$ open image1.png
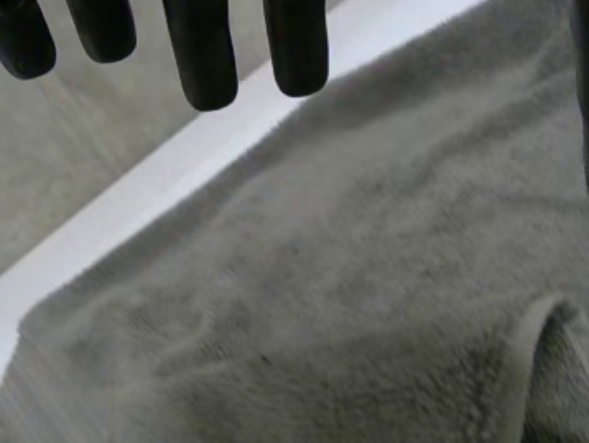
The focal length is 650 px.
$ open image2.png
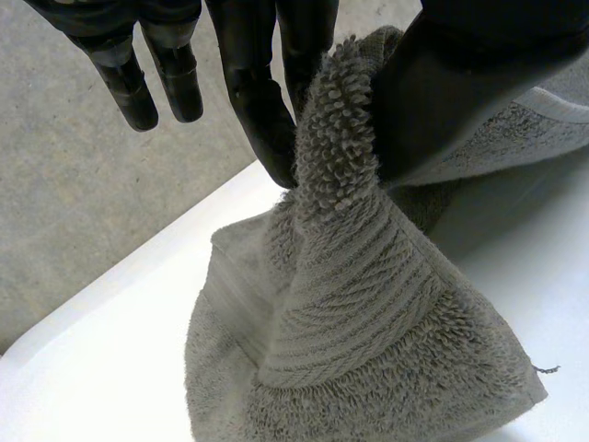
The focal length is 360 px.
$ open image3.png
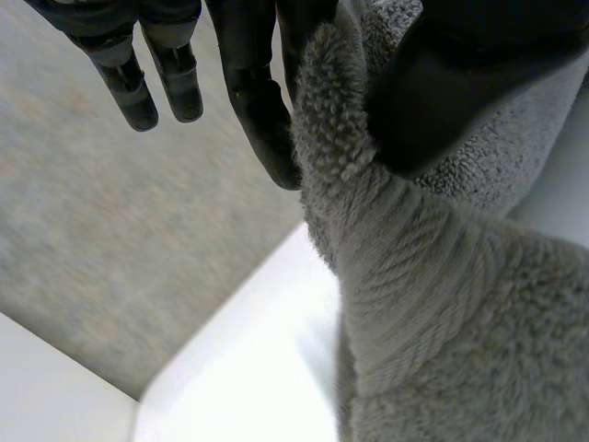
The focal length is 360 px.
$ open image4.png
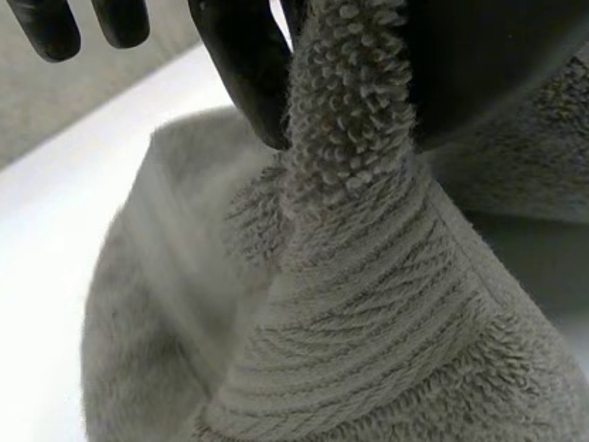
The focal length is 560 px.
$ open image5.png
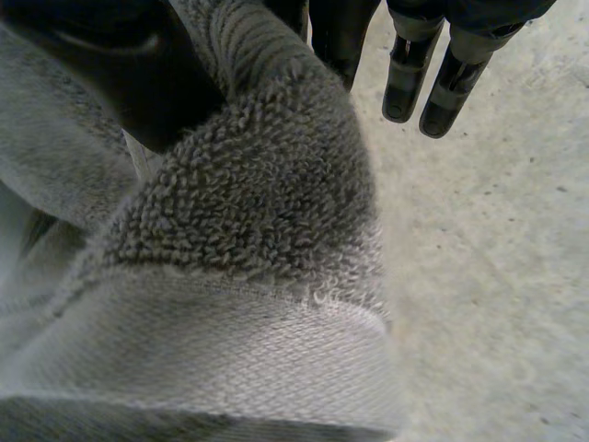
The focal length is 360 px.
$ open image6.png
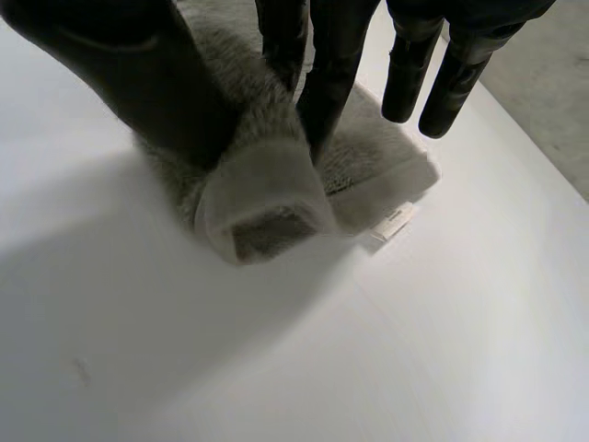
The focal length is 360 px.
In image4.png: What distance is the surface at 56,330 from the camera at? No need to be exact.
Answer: 0.36 m.
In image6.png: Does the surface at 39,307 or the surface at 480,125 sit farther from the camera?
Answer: The surface at 480,125.
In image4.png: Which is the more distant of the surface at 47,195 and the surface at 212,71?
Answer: The surface at 212,71.
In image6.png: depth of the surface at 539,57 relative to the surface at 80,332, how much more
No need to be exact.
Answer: 0.35 m.
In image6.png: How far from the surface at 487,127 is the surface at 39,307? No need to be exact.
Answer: 0.51 m.
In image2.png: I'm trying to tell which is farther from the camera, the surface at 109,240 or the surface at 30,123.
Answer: The surface at 109,240.
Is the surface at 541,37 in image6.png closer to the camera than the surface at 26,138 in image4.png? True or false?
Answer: True.
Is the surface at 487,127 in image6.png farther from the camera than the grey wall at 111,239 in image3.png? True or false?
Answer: False.
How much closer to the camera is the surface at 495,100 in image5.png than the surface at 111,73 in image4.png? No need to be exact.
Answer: 0.15 m.
